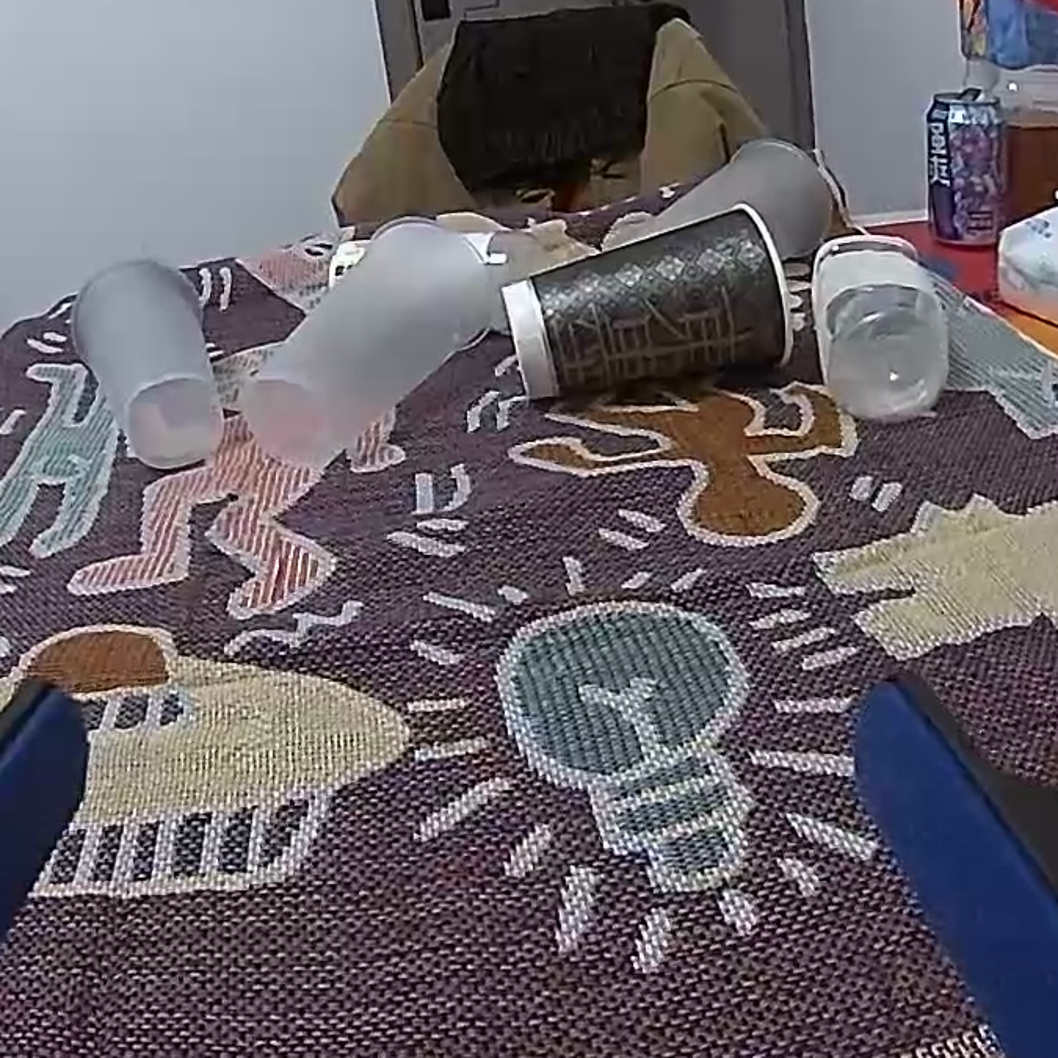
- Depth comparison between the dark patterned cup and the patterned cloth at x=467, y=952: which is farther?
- the dark patterned cup
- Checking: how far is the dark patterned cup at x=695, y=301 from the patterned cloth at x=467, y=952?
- ~33.3cm
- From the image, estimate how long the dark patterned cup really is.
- ~14.0cm
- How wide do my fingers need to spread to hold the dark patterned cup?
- ~7.1cm
